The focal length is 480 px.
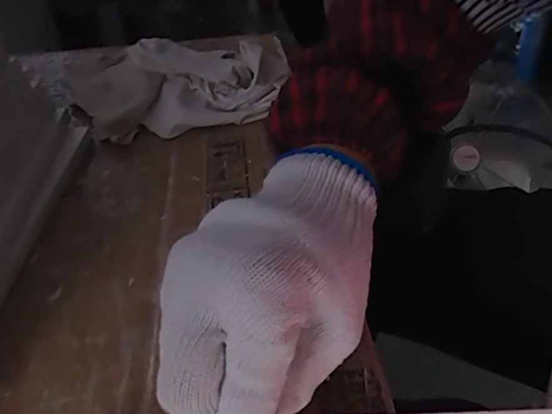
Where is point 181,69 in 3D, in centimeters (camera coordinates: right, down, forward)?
(-8.8, -12.8, 44.3)

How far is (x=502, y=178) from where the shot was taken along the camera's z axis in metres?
1.18

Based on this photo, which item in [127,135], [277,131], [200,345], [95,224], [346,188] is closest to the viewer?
[200,345]

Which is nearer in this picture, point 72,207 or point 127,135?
point 72,207

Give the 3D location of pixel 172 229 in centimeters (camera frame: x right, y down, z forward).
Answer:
(-7.2, 1.5, 32.8)

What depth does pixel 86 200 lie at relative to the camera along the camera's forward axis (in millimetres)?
365

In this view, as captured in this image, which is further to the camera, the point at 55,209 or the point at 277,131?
the point at 55,209

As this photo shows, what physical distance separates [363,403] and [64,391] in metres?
0.15

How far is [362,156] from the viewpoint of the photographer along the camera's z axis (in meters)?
0.24

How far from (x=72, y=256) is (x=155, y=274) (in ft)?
0.21

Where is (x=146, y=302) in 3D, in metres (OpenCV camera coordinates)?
(-0.077, 0.057, 0.282)

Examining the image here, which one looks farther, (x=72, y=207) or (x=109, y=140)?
(x=109, y=140)

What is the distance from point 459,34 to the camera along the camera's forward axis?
289mm

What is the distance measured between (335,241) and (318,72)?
98 mm

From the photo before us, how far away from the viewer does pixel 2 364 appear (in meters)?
0.25

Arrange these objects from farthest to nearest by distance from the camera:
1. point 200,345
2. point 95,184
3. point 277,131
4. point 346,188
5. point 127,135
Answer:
1. point 127,135
2. point 95,184
3. point 277,131
4. point 346,188
5. point 200,345

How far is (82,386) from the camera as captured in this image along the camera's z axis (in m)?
0.24

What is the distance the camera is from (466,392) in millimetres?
441

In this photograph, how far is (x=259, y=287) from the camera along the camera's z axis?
0.549 ft

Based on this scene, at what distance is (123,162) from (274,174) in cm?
20.4

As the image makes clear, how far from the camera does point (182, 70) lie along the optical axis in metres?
0.44

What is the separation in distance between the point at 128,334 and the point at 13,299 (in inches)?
3.27

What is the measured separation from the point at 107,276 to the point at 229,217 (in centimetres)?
13.5
